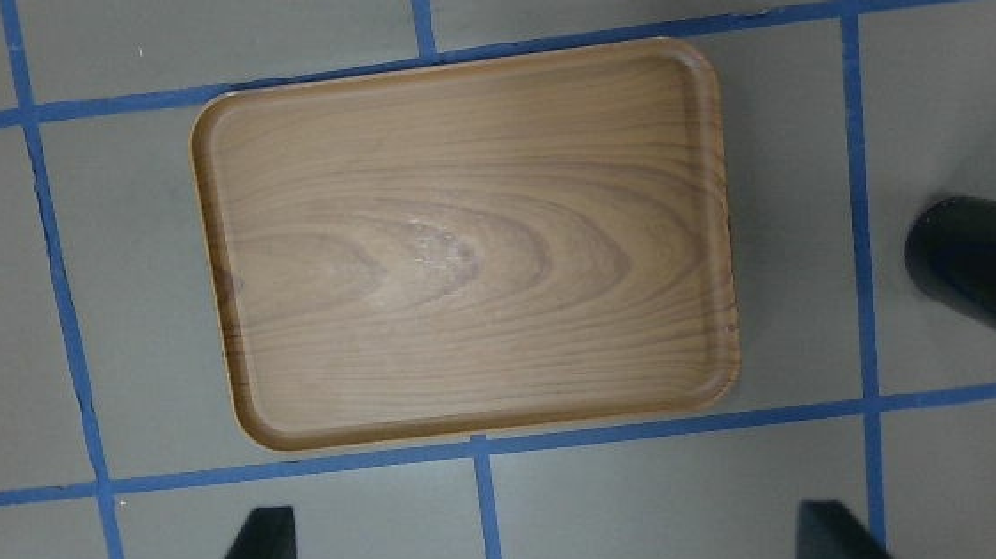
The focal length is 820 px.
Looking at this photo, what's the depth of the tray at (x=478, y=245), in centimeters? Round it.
That's 49 cm.
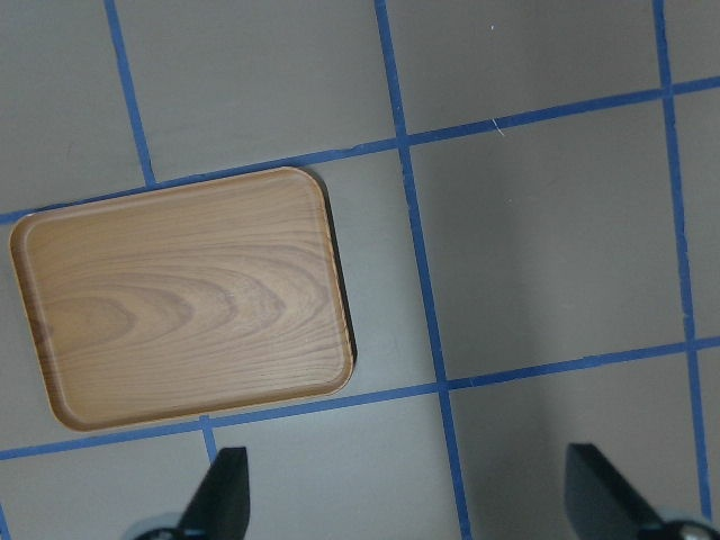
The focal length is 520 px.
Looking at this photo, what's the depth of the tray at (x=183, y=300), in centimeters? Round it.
That's 51 cm.
